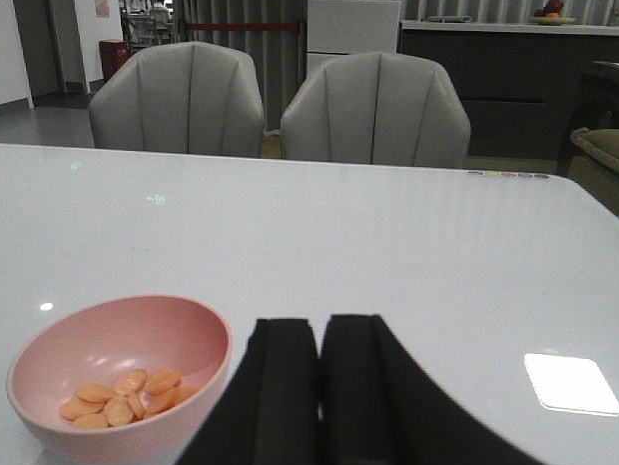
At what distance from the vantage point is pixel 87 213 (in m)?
0.669

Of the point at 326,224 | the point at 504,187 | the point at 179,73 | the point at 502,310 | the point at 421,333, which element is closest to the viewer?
the point at 421,333

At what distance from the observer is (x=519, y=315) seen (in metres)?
0.475

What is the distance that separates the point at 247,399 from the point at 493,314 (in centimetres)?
43.7

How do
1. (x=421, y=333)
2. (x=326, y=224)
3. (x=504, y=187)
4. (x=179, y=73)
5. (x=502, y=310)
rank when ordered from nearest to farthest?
(x=421, y=333)
(x=502, y=310)
(x=326, y=224)
(x=504, y=187)
(x=179, y=73)

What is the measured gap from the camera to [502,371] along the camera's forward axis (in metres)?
0.401

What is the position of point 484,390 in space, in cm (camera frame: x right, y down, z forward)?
(13.3, 12.0, 38.1)

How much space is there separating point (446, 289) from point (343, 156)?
0.873 metres

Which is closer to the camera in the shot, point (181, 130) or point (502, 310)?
point (502, 310)

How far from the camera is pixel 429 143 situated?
125.5 centimetres

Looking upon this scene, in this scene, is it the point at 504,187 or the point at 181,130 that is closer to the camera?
the point at 504,187

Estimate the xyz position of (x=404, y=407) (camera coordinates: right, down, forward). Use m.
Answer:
(0.015, 0.028, 0.080)

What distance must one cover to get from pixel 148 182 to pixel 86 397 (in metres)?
0.494

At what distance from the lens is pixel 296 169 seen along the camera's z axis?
0.871 metres

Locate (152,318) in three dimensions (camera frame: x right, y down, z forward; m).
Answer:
(-0.122, 0.067, 0.386)

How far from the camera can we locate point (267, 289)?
0.503 meters

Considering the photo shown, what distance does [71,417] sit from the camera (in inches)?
13.15

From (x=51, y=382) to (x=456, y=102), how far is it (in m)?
1.113

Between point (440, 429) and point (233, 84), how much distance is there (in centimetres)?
136.4

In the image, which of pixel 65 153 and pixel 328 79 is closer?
pixel 65 153

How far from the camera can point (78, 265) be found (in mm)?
538

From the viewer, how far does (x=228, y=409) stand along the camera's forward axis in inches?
3.17

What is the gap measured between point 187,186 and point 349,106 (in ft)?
2.222
